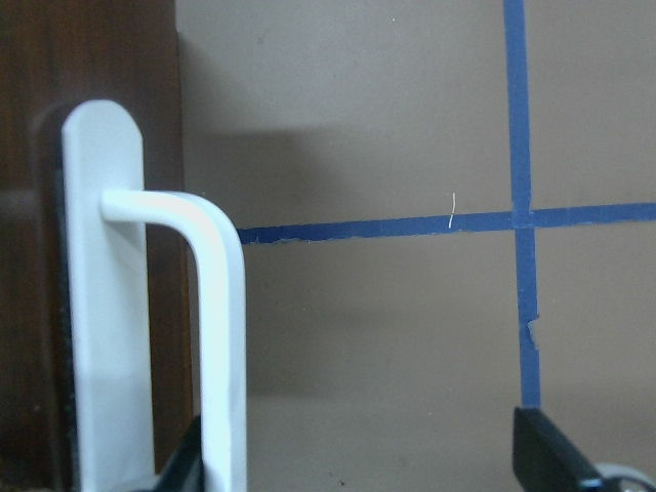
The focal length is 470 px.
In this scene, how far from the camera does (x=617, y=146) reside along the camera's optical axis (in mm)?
238

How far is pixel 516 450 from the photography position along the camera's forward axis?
14.5cm

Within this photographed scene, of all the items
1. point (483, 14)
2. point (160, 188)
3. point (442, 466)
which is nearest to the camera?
point (160, 188)

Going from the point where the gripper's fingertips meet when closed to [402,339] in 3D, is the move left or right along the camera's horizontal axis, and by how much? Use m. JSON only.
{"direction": "right", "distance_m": 0.028}

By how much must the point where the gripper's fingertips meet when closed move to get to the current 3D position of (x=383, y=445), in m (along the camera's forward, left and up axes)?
(0.116, -0.019, -0.058)

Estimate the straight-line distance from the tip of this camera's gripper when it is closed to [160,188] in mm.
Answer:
108

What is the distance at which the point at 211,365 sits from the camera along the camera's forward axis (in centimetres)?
12.0

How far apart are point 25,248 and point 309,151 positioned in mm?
171

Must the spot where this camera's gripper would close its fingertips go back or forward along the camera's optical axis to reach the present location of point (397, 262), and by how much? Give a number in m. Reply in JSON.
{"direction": "forward", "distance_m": 0.104}

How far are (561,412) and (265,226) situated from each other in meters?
0.193

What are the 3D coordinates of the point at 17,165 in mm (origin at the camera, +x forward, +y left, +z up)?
(115, 77, 19)

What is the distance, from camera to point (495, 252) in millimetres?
254

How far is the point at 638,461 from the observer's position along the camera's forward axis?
0.826 feet

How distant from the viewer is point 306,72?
10.33 inches

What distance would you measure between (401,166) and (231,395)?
0.172m

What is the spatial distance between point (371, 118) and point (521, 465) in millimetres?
183

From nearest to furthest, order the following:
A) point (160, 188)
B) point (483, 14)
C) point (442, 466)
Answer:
point (160, 188)
point (483, 14)
point (442, 466)

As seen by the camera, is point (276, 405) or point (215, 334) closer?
point (215, 334)

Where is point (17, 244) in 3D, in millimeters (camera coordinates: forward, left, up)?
(116, 77, 0)

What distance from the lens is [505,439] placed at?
0.863ft

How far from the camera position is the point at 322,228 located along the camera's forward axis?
27.0cm

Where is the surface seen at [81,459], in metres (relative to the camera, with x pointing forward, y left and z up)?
(0.123, 0.066, -0.057)

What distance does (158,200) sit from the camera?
12.4 cm

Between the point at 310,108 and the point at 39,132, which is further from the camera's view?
the point at 310,108

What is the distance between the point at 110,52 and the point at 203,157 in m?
0.131

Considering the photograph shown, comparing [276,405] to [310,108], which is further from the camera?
[276,405]

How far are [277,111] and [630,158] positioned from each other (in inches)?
7.35
